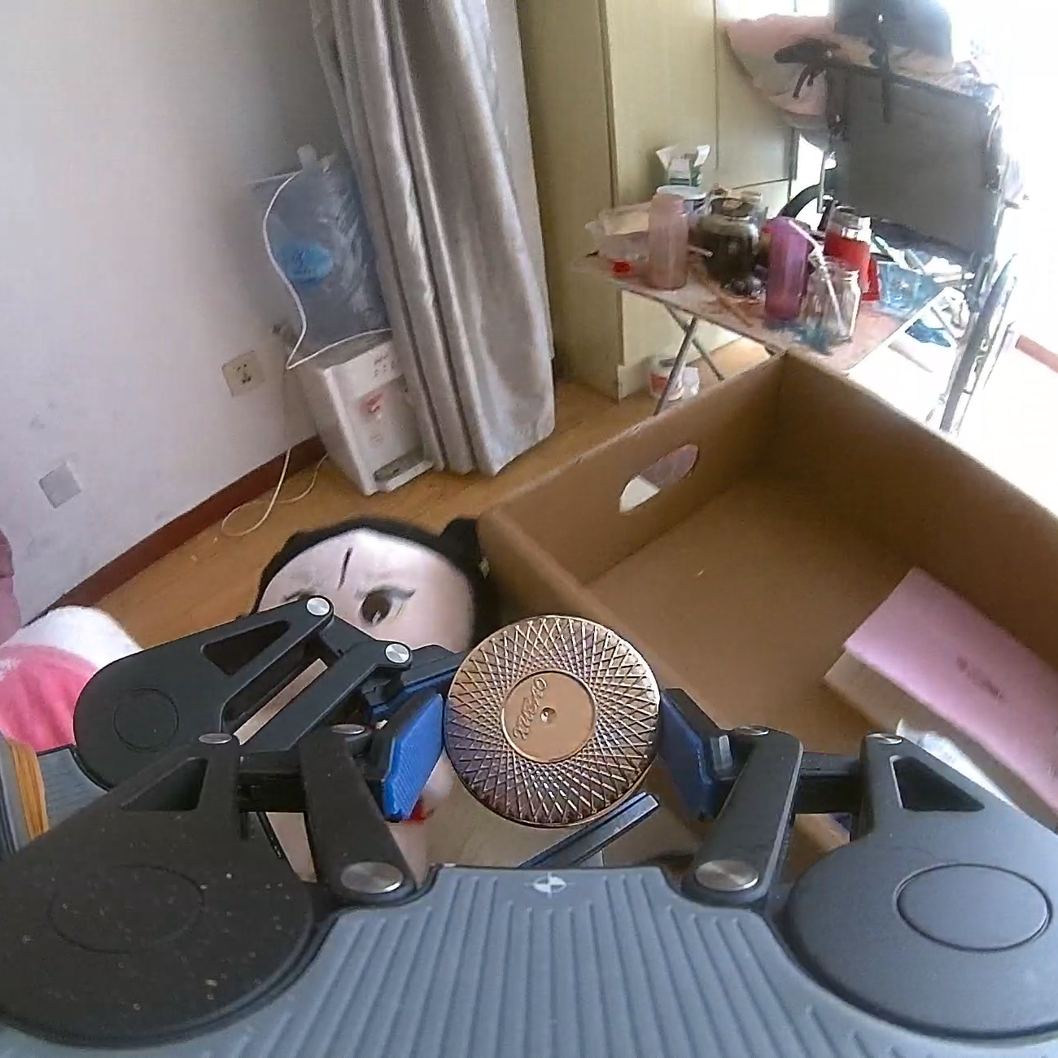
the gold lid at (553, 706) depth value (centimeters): 13
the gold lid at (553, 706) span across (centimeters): 5
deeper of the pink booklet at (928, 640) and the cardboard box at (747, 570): cardboard box
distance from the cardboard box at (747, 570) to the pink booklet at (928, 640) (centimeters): 14
